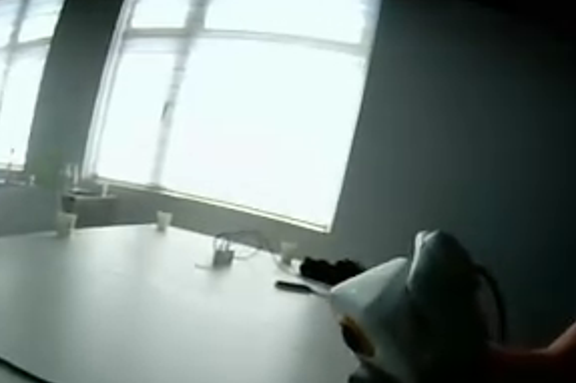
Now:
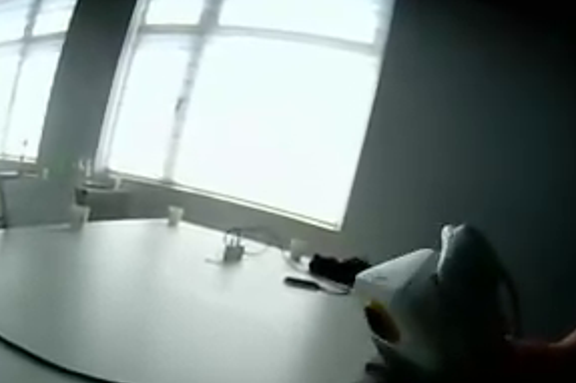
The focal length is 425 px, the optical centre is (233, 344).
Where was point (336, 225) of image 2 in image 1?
[326, 227]
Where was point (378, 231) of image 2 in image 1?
[369, 232]
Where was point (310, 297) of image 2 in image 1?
[301, 302]
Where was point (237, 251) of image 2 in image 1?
[227, 256]
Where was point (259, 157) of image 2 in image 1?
[247, 160]
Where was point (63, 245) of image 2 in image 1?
[50, 254]
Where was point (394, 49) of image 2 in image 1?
[381, 48]
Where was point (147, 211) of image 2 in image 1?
[135, 217]
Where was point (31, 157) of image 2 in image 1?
[18, 164]
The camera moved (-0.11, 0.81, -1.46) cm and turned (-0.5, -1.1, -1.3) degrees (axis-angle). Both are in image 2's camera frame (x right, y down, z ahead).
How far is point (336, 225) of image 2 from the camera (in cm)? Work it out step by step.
In image 1: (326, 227)
Lens distortion: small
Corrected for the turn = (326, 227) rotated by (0.5, 1.1, 1.3) degrees = (338, 225)
Parallax in x = 338 − 336 = 2 px, too small to triangulate
Depth by eye ≈ 229.4 cm
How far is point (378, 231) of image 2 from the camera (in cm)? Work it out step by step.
In image 1: (369, 232)
Lens distortion: too large to triangulate
Depth by eye ≈ 218.2 cm
